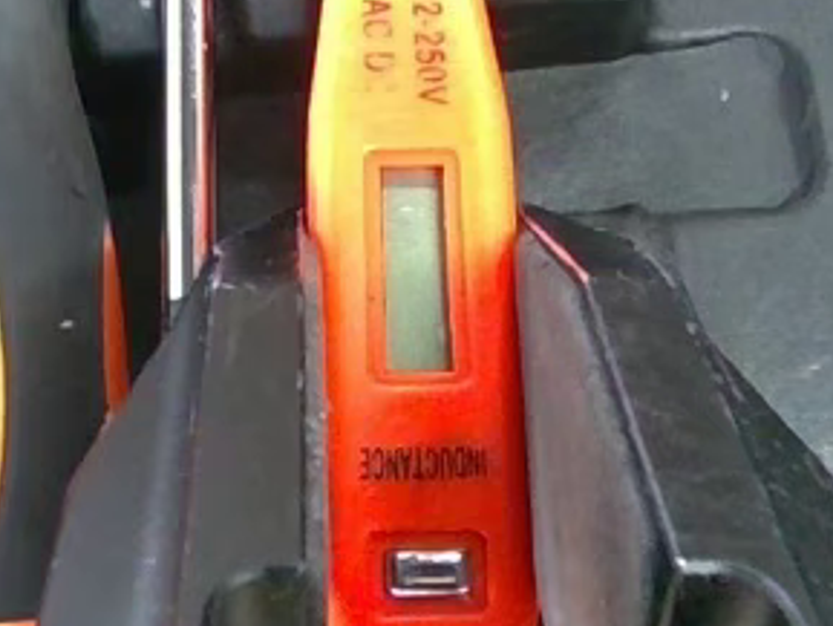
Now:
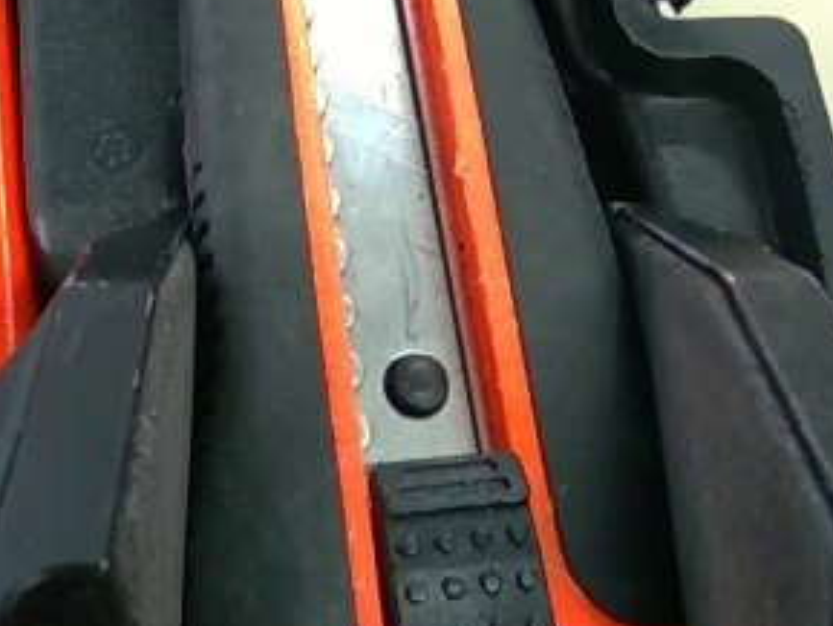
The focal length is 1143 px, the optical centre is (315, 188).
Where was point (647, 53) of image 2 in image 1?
out of view
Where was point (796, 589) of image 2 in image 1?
on the gripper
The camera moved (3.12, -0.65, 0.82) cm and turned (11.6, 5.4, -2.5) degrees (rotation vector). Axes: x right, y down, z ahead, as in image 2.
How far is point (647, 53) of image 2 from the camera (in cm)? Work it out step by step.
Match in image 1: out of view, so can't triangulate
Depth ≈ 10.7 cm
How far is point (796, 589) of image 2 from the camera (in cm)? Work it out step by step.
Match in image 1: it moves with the camera, so can't triangulate
Depth ≈ 6.2 cm
